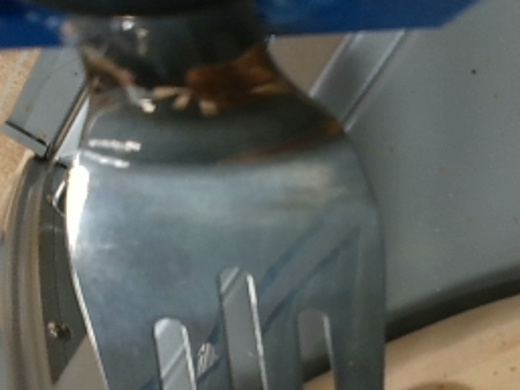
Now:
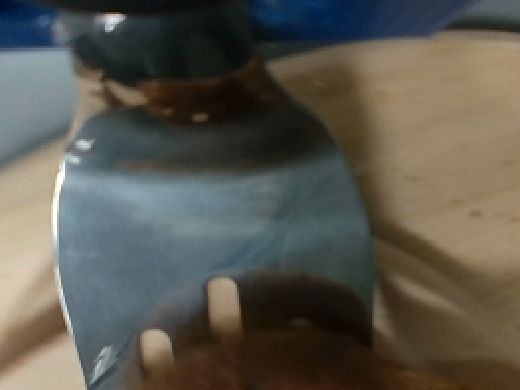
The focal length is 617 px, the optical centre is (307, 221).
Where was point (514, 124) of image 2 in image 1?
out of view
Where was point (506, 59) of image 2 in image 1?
out of view
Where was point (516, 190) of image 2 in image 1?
out of view
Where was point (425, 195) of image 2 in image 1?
out of view
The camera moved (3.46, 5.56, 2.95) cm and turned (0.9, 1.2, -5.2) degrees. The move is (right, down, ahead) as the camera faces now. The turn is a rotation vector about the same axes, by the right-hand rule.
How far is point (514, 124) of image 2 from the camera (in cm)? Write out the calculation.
Match in image 1: out of view, so can't triangulate
Depth by eye ≈ 11.5 cm
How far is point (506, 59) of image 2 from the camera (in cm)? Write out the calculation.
Match in image 1: out of view, so can't triangulate
Depth by eye ≈ 10.9 cm
